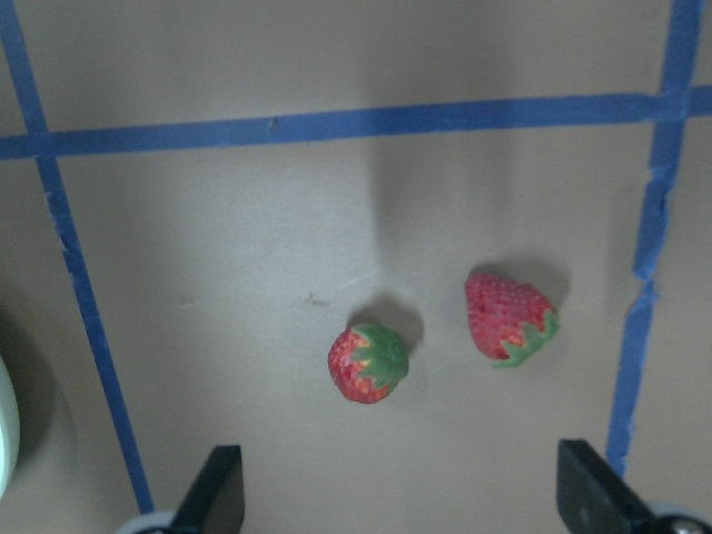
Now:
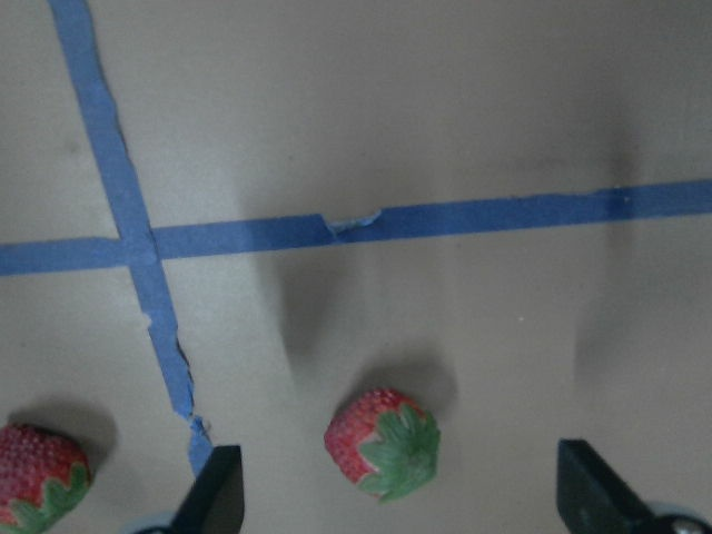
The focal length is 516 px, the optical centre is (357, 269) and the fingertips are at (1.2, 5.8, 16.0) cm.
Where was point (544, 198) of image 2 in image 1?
out of view
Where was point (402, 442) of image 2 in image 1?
out of view
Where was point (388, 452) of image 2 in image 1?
out of view
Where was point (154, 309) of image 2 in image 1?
[661, 166]
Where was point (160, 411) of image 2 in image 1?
[619, 271]
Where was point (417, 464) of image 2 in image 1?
out of view
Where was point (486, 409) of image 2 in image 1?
out of view
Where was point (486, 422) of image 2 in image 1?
out of view
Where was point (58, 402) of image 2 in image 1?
[527, 256]
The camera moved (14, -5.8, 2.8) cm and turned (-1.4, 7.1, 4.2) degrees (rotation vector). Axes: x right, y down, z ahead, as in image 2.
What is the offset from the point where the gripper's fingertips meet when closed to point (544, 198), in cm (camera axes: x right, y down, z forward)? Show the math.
Match in image 1: out of view, so can't triangulate
Estimated depth ≈ 14.1 cm
Right of the camera = (x − centre x) × depth ÷ focal length = (544 − 357) × 14.1 ÷ 516 = 5.1 cm
Down from the camera = (y − centre y) × depth ÷ focal length = (198 − 269) × 14.1 ÷ 516 = -1.9 cm
From the fingertips = (right, down, depth) − fingertips = (5.1, -1.9, 14.1) − (1.2, 5.8, 16.0) = (3.9, -7.7, -1.9) cm
Is that point where the fingertips would close? no
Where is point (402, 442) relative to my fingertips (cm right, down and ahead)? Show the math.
Match in image 1: out of view, so can't triangulate
Estimated depth ≈ 14.7 cm
Right of the camera = (x − centre x) × depth ÷ focal length = (402 − 357) × 14.7 ÷ 516 = 1.3 cm
Down from the camera = (y − centre y) × depth ÷ focal length = (442 − 269) × 14.7 ÷ 516 = 4.9 cm
From the fingertips = (right, down, depth) − fingertips = (1.3, 4.9, 14.7) − (1.2, 5.8, 16.0) = (0.1, -0.9, -1.3) cm
Is that point where the fingertips would close? yes
